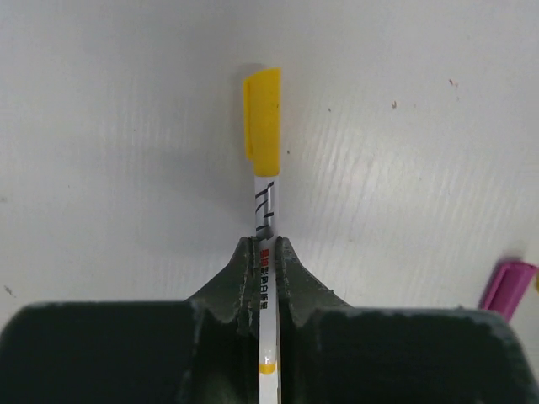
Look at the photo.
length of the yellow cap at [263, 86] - 4.0 centimeters
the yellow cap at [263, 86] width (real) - 1.4 centimeters
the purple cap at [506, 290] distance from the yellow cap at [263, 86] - 15.9 centimeters
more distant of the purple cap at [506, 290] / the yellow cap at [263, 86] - the purple cap
